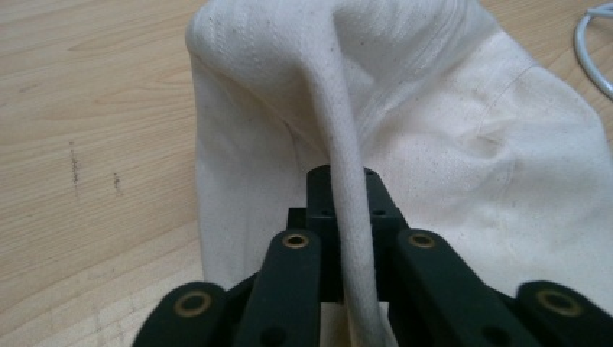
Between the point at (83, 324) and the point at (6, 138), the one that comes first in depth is the point at (83, 324).
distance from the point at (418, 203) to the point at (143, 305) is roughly 14.4 centimetres
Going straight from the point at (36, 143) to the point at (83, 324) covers 11.3 centimetres.
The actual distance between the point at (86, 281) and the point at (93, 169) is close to 6.3 centimetres.
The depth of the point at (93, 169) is 18.0 centimetres.
